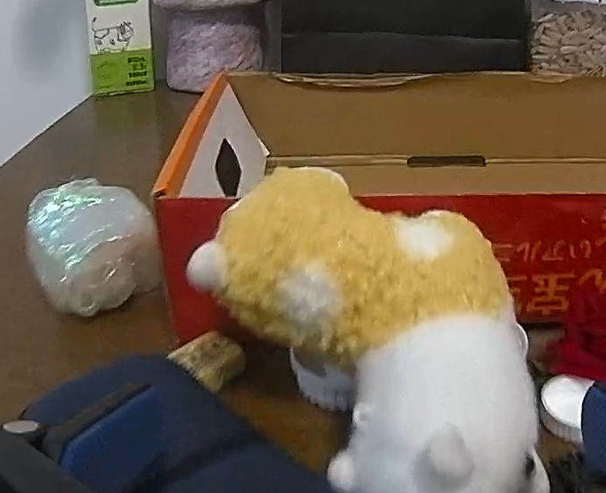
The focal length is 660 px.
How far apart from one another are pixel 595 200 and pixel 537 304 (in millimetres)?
54

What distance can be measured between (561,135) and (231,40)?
1.228ft

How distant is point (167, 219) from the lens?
25.7 cm

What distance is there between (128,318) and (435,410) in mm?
187

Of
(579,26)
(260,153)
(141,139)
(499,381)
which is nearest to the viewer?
(499,381)

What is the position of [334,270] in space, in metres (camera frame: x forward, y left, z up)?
(0.202, -0.010, -0.007)

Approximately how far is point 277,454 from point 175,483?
0.110ft

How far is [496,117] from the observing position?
46.9 cm

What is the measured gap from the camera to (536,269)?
10.54 inches

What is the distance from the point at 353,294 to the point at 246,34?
0.554 metres

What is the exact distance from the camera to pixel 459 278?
0.677 feet

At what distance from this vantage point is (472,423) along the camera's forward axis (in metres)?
0.168

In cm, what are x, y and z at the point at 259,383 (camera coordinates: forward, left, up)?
(26.6, 1.8, -5.6)

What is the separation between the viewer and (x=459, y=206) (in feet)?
0.830

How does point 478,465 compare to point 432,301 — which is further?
point 432,301

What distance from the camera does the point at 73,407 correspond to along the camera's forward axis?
211 millimetres

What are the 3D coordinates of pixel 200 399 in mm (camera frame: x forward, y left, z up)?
(218, 35, -52)

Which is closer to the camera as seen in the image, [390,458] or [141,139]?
[390,458]

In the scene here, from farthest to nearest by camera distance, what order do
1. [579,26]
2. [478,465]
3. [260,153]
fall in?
[579,26]
[260,153]
[478,465]

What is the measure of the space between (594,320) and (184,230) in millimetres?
167

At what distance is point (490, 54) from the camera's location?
2.162ft

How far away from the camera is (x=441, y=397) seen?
174 millimetres

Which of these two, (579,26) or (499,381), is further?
(579,26)
